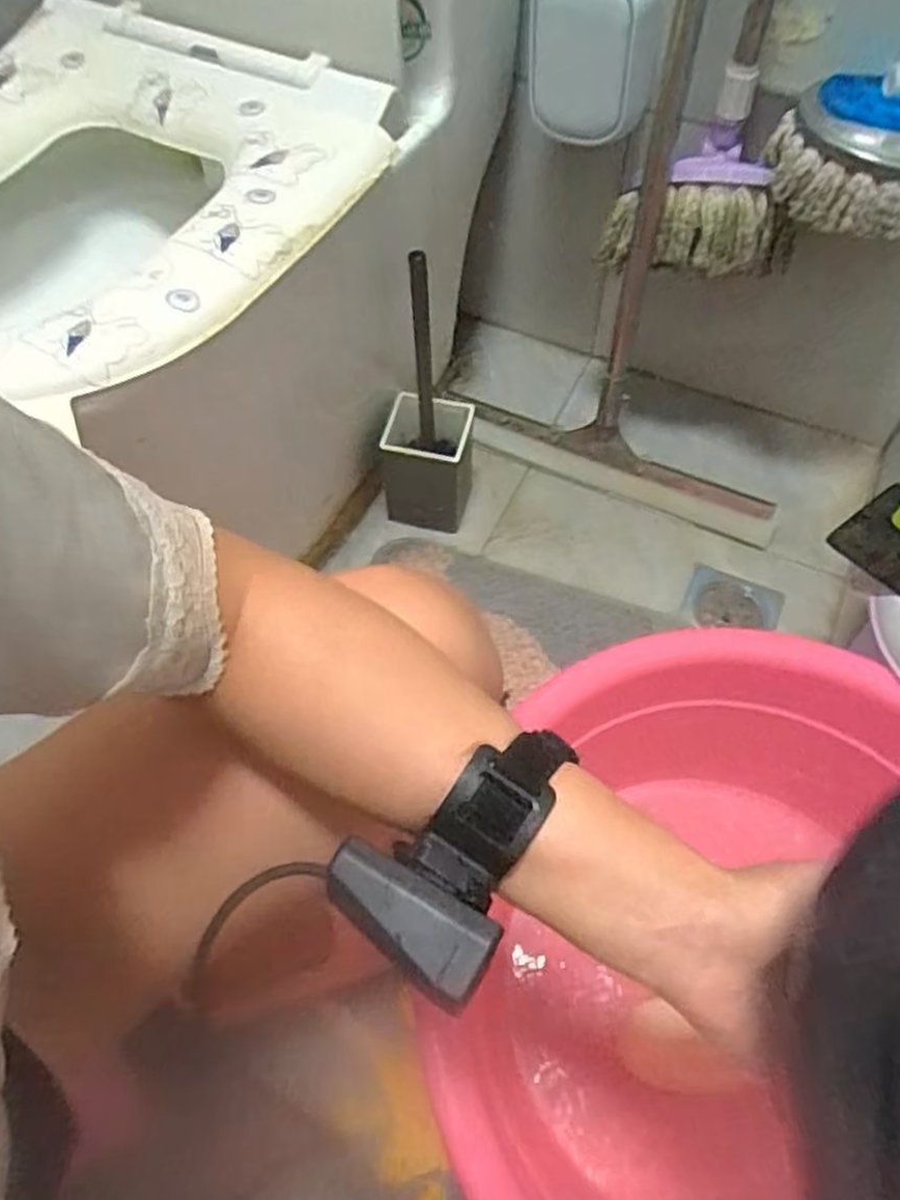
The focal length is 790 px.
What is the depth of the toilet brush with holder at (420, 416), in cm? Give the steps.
Endpoints: (423, 251), (411, 527)
True size ≈ 29.4 cm
Size in the image = √((423 - 411)² + (527 - 251)²) = 276 px
Depth = focal length · true size / size in the image = 790 · 29.4 / 276 = 84.2 cm
